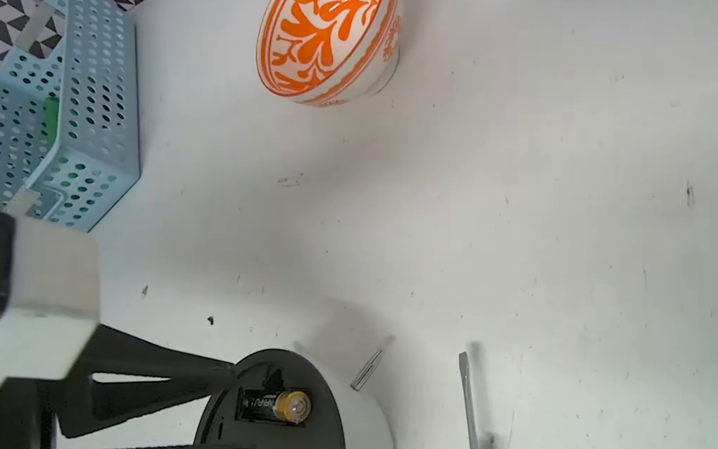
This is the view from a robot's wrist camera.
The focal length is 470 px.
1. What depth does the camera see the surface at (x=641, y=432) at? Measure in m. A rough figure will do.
0.18 meters
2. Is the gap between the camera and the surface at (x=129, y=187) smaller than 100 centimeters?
yes
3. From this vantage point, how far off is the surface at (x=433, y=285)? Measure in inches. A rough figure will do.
10 inches
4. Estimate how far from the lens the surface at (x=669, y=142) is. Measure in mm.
205 millimeters
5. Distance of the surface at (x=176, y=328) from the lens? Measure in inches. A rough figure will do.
16 inches
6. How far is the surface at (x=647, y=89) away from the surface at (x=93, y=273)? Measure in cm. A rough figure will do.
24 centimeters
